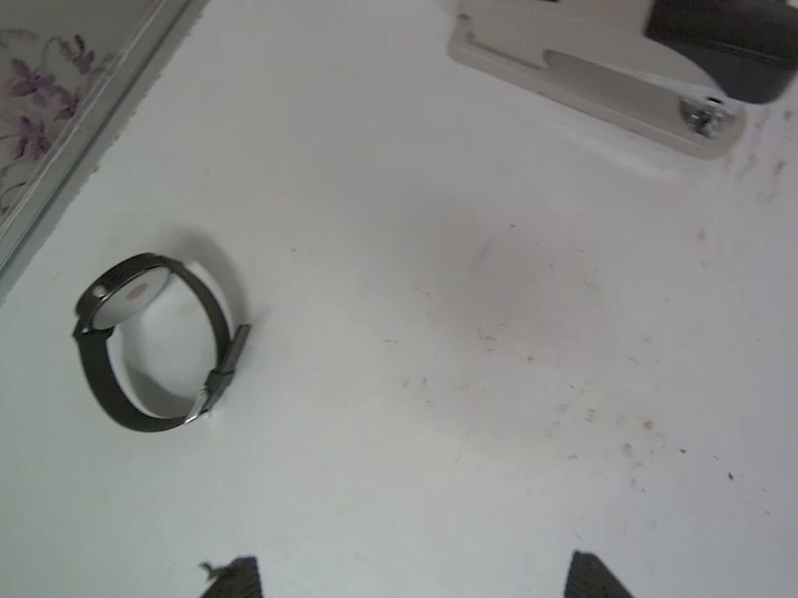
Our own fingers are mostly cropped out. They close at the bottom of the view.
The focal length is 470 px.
Q1. What's the fingertip-to-target distance if the target is the slim black watch at pixel (x=158, y=342) (centimeters)?
A1. 18 cm.

Q2. How far away is the brown-topped stapler at pixel (x=626, y=29) from the hand's fingertips (centimeters)?
A2. 21 cm.

